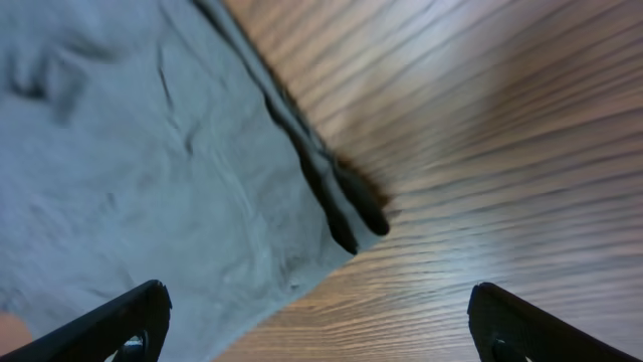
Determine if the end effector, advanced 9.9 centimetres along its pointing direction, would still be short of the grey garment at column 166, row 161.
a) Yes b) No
a)

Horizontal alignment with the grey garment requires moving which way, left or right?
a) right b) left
b)

